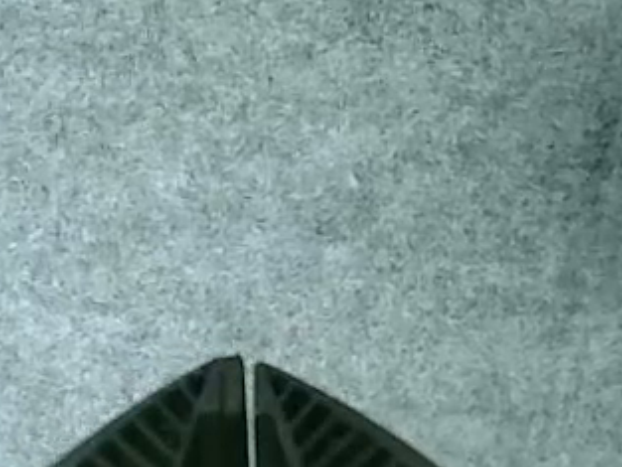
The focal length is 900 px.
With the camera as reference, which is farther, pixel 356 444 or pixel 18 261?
pixel 18 261

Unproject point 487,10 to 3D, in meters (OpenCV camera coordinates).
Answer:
(0.044, -0.056, 0.226)

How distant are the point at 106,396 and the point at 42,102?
0.085 m

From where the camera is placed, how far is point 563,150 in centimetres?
22.3

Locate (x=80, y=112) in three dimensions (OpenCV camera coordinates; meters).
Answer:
(-0.065, -0.034, 0.250)

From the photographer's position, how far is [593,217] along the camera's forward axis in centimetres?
22.3

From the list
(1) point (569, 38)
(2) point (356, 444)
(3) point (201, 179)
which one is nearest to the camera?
(2) point (356, 444)

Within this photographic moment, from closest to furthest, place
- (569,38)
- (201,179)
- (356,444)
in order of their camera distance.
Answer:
(356,444) < (569,38) < (201,179)

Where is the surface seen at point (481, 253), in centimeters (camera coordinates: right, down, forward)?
(4.3, 0.5, 22.8)

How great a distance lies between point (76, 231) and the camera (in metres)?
0.252

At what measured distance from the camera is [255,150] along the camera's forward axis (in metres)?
0.240

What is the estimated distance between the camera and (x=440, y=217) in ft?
0.755

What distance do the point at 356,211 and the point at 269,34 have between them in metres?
0.053

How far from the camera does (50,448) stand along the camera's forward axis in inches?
10.12

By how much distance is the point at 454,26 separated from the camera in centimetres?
22.7

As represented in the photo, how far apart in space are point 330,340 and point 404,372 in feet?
0.069

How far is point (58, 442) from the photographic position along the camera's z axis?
10.09 inches

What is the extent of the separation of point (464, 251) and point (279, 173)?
5.3cm

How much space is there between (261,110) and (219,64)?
17 mm

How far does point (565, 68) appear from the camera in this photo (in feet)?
0.729

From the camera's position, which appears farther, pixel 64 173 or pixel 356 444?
pixel 64 173
